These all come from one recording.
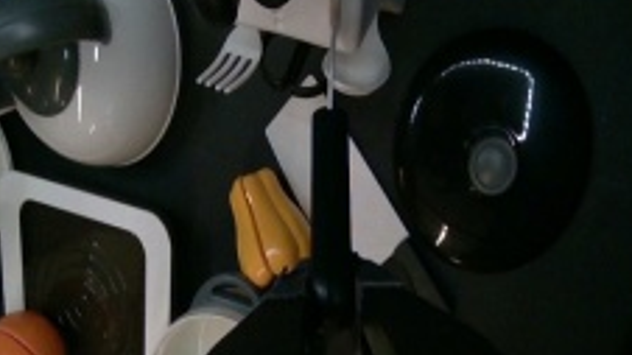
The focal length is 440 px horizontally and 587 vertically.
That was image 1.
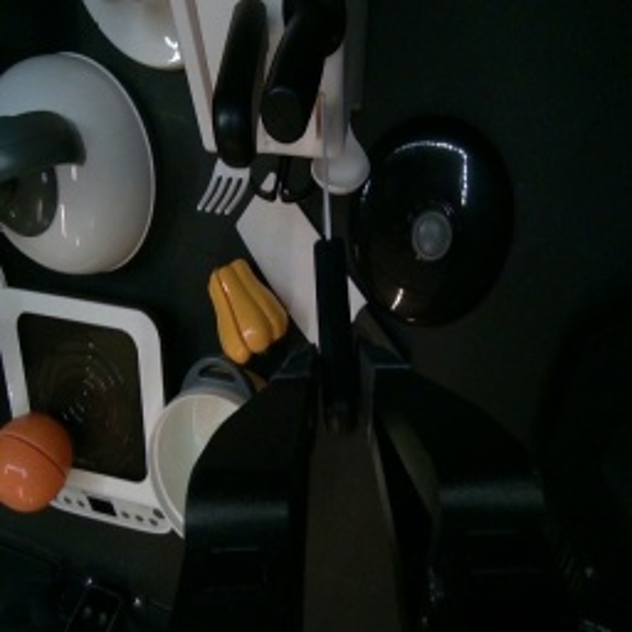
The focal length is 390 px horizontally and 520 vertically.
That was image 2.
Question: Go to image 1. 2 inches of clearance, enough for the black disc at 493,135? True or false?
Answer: False

